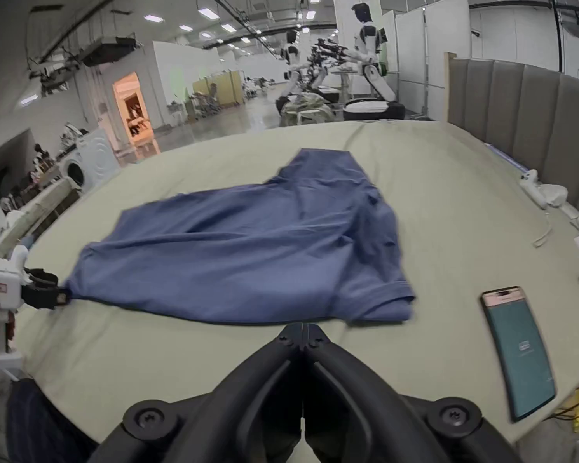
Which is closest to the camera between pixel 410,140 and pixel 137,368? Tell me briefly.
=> It looks like pixel 137,368 is nearer.
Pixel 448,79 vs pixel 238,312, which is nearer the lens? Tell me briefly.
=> Pixel 238,312 sits closer.
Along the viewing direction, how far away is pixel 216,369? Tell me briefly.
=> 0.198m from the camera.
